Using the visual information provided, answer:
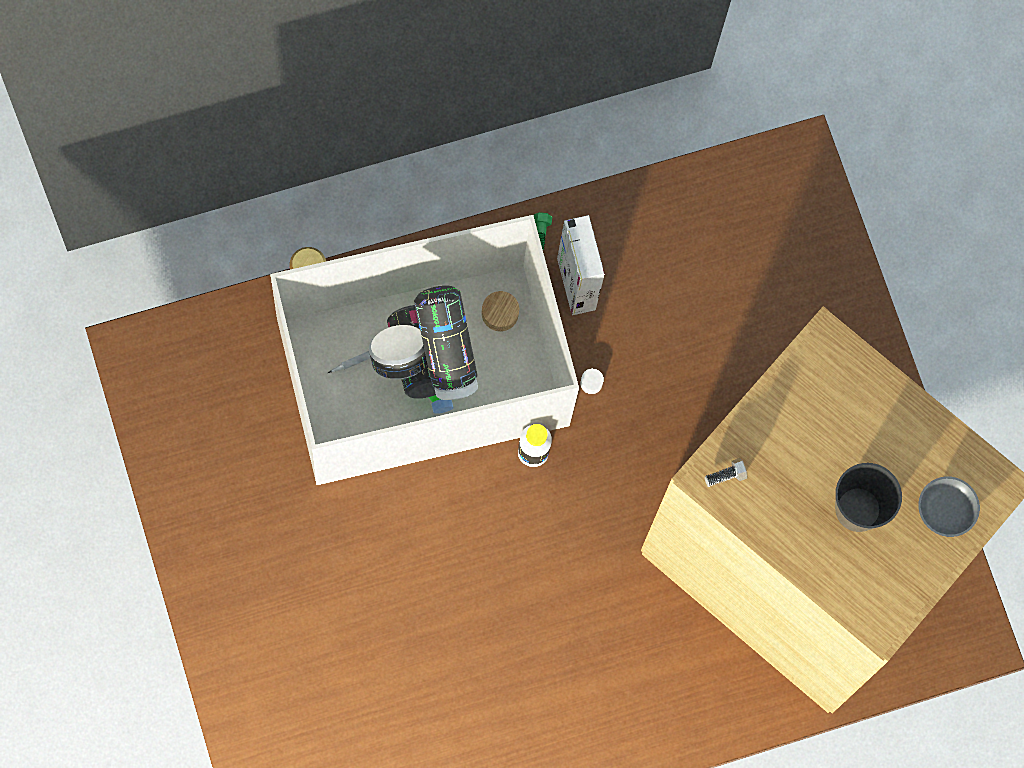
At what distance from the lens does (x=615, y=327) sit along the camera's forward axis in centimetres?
408.6

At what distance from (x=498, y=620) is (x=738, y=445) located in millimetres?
568

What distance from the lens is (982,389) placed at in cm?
476.6

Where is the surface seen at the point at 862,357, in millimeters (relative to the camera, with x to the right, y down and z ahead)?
(459, -35, 3606)

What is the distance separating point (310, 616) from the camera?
3.96m

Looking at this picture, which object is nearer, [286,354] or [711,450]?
[711,450]

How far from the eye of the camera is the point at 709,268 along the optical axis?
4115 millimetres

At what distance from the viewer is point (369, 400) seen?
13.248 feet

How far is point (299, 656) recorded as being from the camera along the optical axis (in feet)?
12.92

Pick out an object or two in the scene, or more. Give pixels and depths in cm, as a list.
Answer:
- cap (592, 381): 403.9 cm
- box (580, 265): 391.8 cm

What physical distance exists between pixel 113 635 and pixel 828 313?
5.061 feet

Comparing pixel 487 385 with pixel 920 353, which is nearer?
pixel 487 385

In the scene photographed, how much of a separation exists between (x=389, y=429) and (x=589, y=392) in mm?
379

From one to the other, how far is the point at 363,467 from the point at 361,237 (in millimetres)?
904

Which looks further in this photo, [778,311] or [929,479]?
[778,311]

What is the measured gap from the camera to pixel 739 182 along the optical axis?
4153 mm

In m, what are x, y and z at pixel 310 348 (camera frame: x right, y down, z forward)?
(-0.297, -0.052, 4.055)

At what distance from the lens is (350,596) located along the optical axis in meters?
3.96
